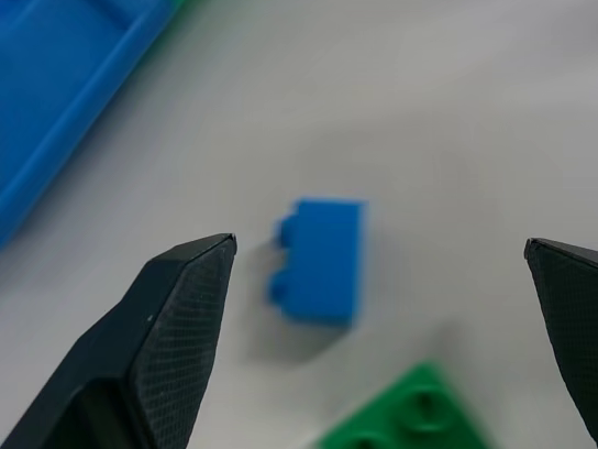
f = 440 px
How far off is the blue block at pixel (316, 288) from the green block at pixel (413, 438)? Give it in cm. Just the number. 4
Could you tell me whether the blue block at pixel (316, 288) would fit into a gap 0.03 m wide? yep
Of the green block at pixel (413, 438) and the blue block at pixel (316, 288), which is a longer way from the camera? blue block
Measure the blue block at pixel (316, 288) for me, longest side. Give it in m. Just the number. 0.03
